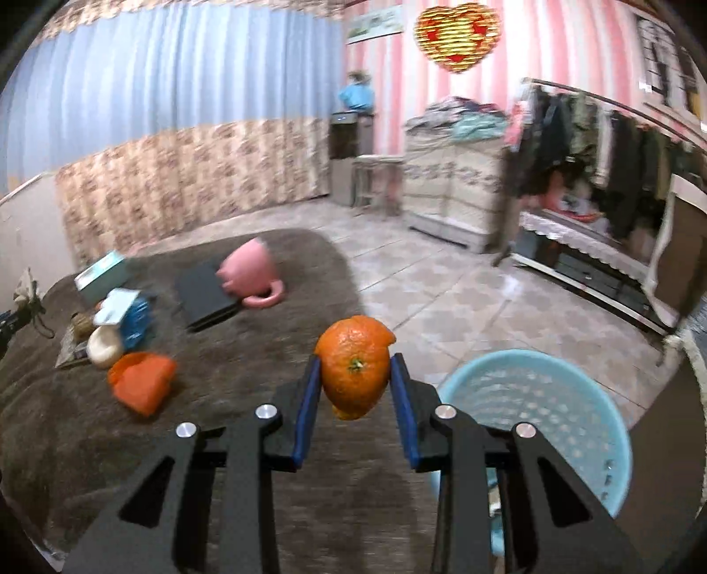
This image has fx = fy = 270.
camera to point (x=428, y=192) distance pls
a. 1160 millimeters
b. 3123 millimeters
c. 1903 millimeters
c
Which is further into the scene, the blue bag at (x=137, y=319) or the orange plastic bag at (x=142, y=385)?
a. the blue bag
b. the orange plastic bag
a
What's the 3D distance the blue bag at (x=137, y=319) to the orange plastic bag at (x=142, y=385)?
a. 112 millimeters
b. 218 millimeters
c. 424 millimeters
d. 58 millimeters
a
